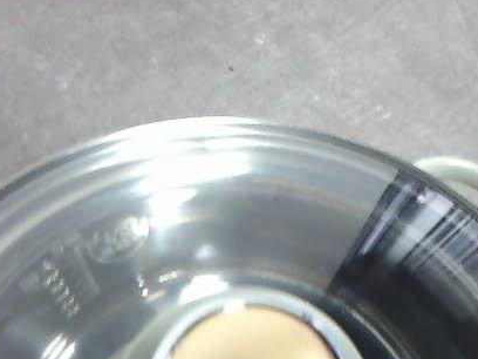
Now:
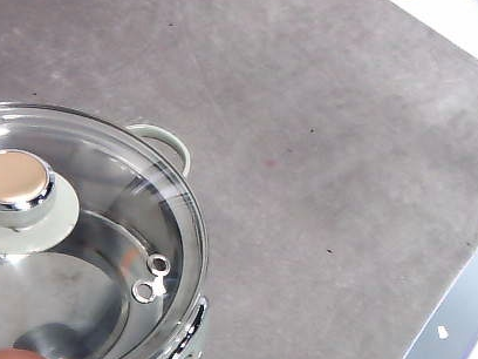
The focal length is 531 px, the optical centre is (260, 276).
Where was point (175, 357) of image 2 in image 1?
out of view
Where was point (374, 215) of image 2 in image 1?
out of view
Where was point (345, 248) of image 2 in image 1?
out of view
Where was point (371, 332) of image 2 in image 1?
out of view
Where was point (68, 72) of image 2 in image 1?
[278, 34]
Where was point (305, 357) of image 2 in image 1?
out of view
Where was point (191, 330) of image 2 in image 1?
out of view
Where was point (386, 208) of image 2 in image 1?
out of view
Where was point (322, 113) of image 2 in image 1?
out of view
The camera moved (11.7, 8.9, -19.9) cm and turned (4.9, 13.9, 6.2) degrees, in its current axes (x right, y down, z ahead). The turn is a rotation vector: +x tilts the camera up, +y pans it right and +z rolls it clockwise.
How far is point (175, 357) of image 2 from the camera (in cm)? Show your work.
In image 1: out of view, so can't triangulate
Depth ≈ 35.9 cm
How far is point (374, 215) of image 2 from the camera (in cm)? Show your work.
In image 1: out of view, so can't triangulate
Depth ≈ 64.2 cm
